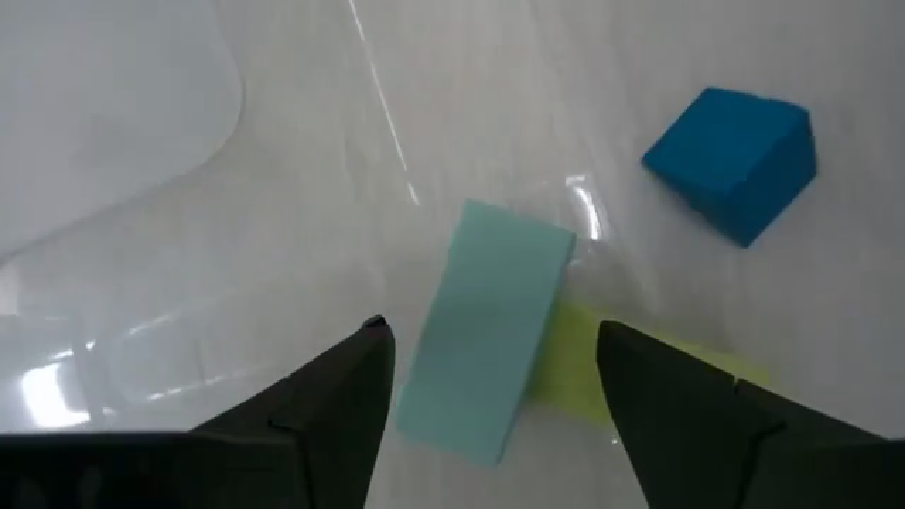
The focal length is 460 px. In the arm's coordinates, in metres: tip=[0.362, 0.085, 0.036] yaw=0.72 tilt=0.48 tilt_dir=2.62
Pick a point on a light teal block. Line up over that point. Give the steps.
Light teal block: pixel (481, 347)
Going straight down, the gripper lands at: (498, 338)
Error right in the picture ≈ -0.003 m
Error up in the picture ≈ -0.001 m
Picture right, in the arm's axes = (cos(yaw), sin(yaw)) = (cos(0.72), sin(0.72)) = (0.752, 0.659)
Picture up, in the arm's axes = (-sin(yaw), cos(yaw)) = (-0.659, 0.752)
Move = error right * picture right + error up * picture up = -0.003 * (0.752, 0.659) + (-0.001) * (-0.659, 0.752) = (-0.002, -0.003) m
Target = tip + move = (0.362, 0.085) + (-0.002, -0.003) = (0.360, 0.082) m
Distance to move = sqrt((-0.002)^2 + (-0.003)^2) = 0.004 m
Lined up to begin with (within 0.02 m)? 0.004 < 0.02, so yes
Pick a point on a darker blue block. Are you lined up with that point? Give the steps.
Darker blue block: pixel (733, 159)
Going straight down, the gripper lands at: (498, 338)
Error right in the picture ≈ 0.060 m
Error up in the picture ≈ 0.046 m
Picture right, in the arm's axes = (cos(yaw), sin(yaw)) = (cos(0.72), sin(0.72)) = (0.752, 0.659)
Picture up, in the arm's axes = (-sin(yaw), cos(yaw)) = (-0.659, 0.752)
Move = error right * picture right + error up * picture up = 0.060 * (0.752, 0.659) + 0.046 * (-0.659, 0.752) = (0.015, 0.074) m
Target = tip + move = (0.362, 0.085) + (0.015, 0.074) = (0.377, 0.159) m
Distance to move = sqrt(0.015^2 + 0.074^2) = 0.076 m
Lined up (within 0.02 m)? 0.076 >= 0.02, so no
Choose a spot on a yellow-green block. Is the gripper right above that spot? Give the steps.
Yellow-green block: pixel (571, 366)
Going straight down, the gripper lands at: (498, 338)
Error right in the picture ≈ 0.018 m
Error up in the picture ≈ -0.008 m
Picture right, in the arm's axes = (cos(yaw), sin(yaw)) = (cos(0.72), sin(0.72)) = (0.752, 0.659)
Picture up, in the arm's axes = (-sin(yaw), cos(yaw)) = (-0.659, 0.752)
Move = error right * picture right + error up * picture up = 0.018 * (0.752, 0.659) + (-0.008) * (-0.659, 0.752) = (0.019, 0.006) m
Target = tip + move = (0.362, 0.085) + (0.019, 0.006) = (0.381, 0.091) m
Distance to move = sqrt(0.019^2 + 0.006^2) = 0.01992 m
Lined up (within 0.02 m)? 0.01992 < 0.02, so yes
